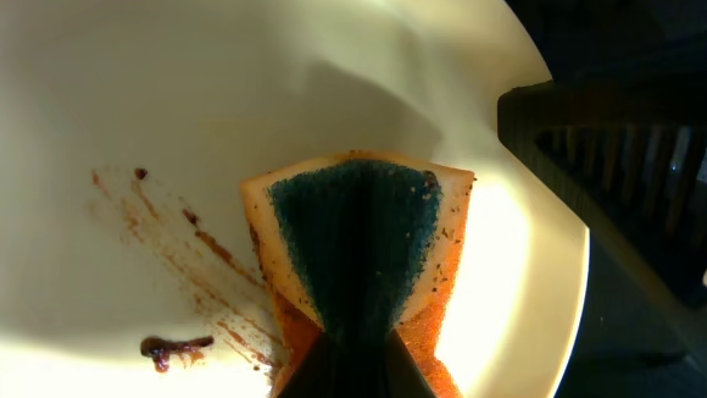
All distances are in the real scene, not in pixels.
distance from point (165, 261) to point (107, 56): 0.05 m
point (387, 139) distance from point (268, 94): 0.03 m
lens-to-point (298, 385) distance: 0.06 m
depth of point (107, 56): 0.09 m
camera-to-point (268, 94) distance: 0.10 m
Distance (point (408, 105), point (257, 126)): 0.04 m
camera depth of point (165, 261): 0.10 m
